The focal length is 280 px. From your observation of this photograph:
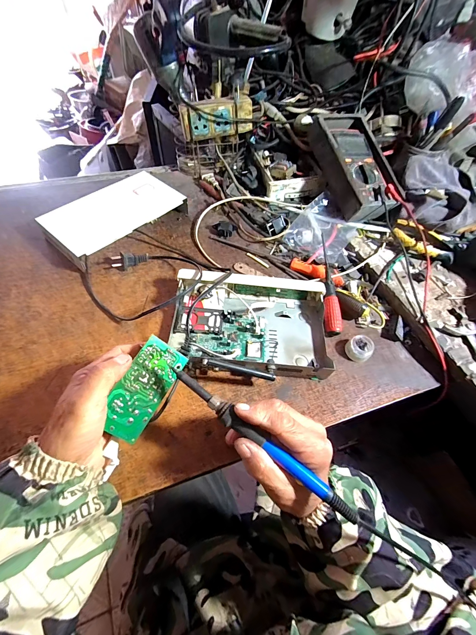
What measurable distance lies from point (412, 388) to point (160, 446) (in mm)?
337

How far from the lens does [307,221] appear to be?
1.704 ft

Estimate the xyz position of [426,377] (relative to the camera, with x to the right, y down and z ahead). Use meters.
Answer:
(0.267, 0.084, 0.392)

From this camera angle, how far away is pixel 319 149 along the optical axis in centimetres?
53.4

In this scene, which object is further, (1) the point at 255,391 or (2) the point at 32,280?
(2) the point at 32,280

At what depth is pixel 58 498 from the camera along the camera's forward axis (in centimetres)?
21.8

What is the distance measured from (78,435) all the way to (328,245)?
45.6 centimetres

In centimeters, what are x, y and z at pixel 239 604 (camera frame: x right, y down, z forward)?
(0.2, 38.9, 37.5)

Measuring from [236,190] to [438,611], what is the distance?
664mm

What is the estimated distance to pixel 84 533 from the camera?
0.246m

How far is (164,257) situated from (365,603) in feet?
1.668

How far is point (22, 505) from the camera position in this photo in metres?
0.211

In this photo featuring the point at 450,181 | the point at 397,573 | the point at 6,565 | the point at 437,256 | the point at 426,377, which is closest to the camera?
the point at 6,565

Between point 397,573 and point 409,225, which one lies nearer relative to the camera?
point 397,573

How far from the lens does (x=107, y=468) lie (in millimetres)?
274

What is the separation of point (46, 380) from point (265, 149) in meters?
0.619

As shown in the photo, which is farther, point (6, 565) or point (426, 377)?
point (426, 377)

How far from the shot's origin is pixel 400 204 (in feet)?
1.642

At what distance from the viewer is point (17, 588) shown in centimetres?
20.1

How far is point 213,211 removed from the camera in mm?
562

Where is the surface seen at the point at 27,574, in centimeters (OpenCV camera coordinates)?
(-15.8, 19.2, 20.7)

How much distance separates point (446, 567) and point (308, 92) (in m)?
0.902

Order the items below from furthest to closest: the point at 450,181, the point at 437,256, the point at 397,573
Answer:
the point at 450,181 → the point at 437,256 → the point at 397,573
